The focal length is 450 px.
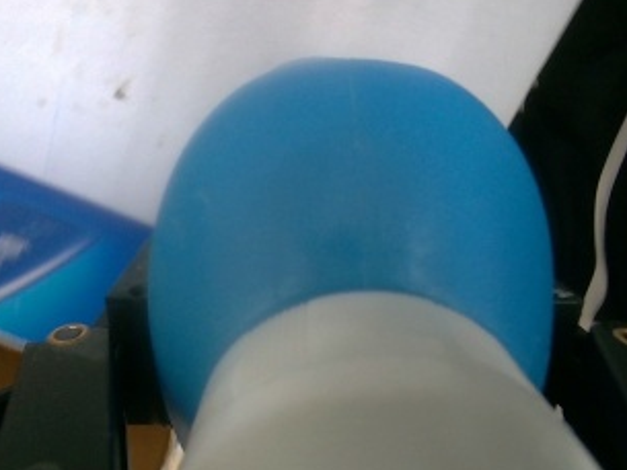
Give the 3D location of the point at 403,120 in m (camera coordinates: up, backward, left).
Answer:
(0.022, -0.087, -0.017)

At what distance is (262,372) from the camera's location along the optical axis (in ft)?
0.197

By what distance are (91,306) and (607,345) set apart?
225 millimetres

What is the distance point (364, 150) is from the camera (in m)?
0.082

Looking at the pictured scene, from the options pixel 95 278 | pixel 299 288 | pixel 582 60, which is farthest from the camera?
pixel 582 60

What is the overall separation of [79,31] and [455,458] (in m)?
0.331

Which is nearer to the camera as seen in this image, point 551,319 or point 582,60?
point 551,319

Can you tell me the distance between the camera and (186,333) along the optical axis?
3.25 inches

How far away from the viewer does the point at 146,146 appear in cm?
31.2

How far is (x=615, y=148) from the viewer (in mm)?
406

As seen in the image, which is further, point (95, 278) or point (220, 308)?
point (95, 278)

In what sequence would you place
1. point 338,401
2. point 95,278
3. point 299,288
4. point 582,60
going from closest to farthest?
point 338,401, point 299,288, point 95,278, point 582,60

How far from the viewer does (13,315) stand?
0.644ft

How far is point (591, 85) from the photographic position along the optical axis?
411mm

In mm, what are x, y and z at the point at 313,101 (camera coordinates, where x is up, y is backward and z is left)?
(26, -87, 0)

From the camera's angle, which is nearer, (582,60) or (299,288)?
(299,288)

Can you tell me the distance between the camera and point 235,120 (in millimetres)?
89

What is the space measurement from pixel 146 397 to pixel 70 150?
0.279 m

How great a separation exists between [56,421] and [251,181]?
0.164 ft

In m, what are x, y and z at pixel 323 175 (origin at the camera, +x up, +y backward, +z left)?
(0.011, -0.081, -0.002)

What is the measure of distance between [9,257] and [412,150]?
23.7 centimetres

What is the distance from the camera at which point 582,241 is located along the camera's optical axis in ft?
1.405

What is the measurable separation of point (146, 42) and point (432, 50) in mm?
188
